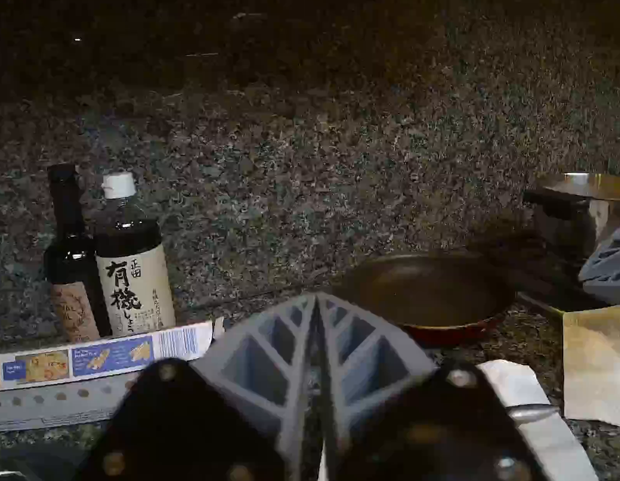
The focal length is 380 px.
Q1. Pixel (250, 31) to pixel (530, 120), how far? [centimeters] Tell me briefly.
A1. Somewhere around 55.1 cm.

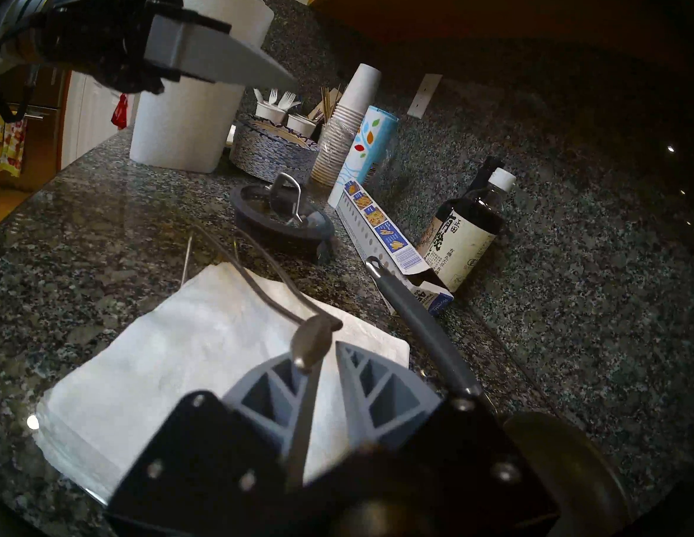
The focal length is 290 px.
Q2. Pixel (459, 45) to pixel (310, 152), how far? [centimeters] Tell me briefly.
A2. Somewhere around 43.0 cm.

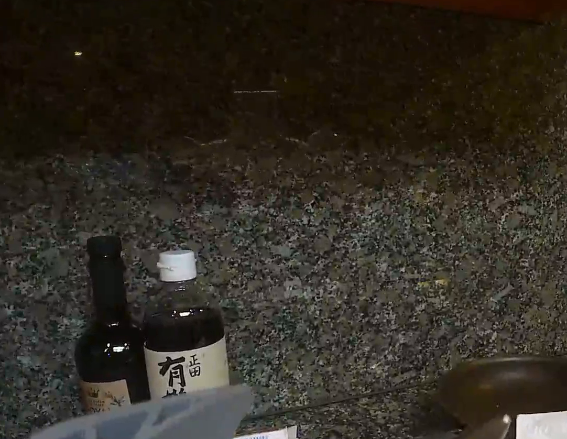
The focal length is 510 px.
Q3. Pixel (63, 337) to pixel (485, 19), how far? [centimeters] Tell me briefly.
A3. Somewhere around 58.5 cm.

